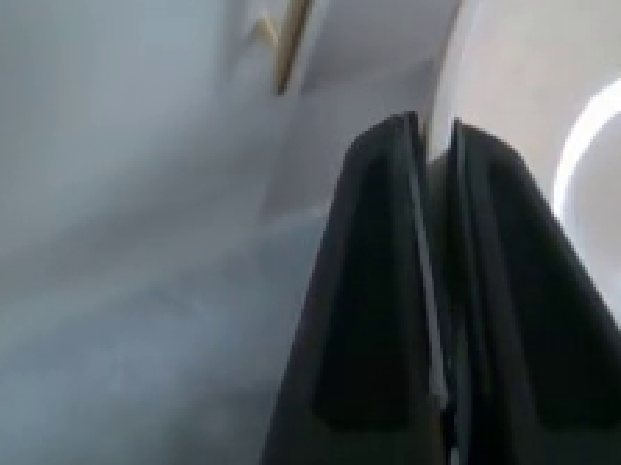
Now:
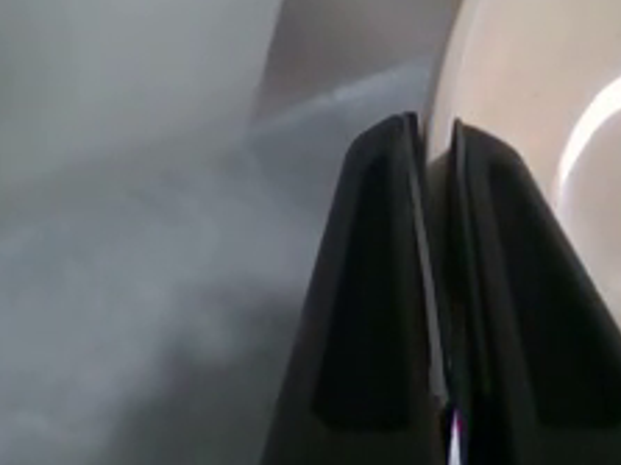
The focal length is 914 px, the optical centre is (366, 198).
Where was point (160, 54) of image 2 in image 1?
[182, 187]
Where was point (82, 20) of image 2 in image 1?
[125, 171]
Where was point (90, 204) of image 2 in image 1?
[114, 295]
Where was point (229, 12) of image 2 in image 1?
[240, 156]
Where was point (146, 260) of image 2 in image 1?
[160, 344]
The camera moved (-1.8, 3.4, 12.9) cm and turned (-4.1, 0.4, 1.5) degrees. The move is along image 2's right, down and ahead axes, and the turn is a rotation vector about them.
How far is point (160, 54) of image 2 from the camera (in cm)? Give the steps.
Match in image 1: (182, 187)
Lens distortion: small
Corrected for the turn = (182, 187) rotated by (4.1, -0.4, -1.5) degrees = (174, 126)
Shift in y = 126 - 54 = 72 px
Pixels from centre = 126 - 198 = -72 px
Depth = (focal length * move down - pixels from centre * move ahead) / shift = (914 * 3.4 - (-72) * 12.9) / 72 = (3107.6 - (-928.8)) / 72 = 4036.4 / 72 = 56.1 cm
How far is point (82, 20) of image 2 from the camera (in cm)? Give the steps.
Match in image 1: (125, 171)
Lens distortion: small
Corrected for the turn = (125, 171) rotated by (4.1, -0.4, -1.5) degrees = (116, 112)
Shift in y = 112 - 20 = 92 px
Pixels from centre = 112 - 198 = -86 px
Depth = (focal length * move down - pixels from centre * move ahead) / shift = (914 * 3.4 - (-86) * 12.9) / 92 = (3107.6 - (-1109.4)) / 92 = 4217 / 92 = 45.8 cm
